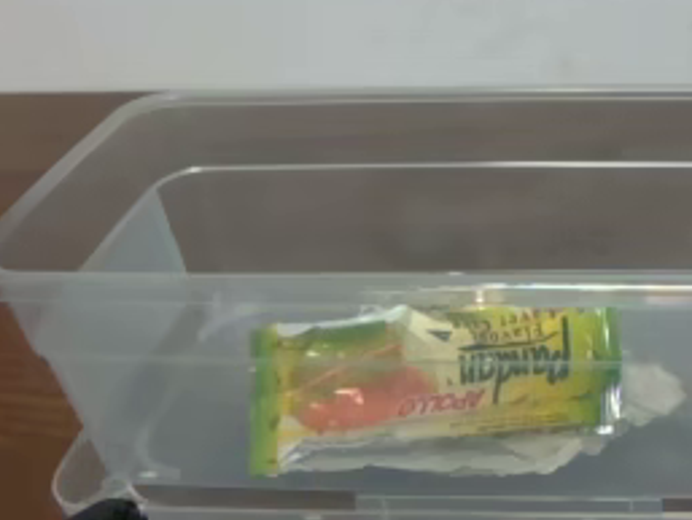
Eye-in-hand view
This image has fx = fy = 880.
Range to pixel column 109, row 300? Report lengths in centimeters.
approximately 27.7 cm

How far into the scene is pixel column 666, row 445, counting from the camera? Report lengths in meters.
approximately 0.275 m

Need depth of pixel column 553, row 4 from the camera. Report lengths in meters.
approximately 0.576 m

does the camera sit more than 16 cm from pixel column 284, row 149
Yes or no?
yes

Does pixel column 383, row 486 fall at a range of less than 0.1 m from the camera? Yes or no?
no

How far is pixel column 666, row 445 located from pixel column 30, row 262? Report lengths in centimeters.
approximately 21.5 cm

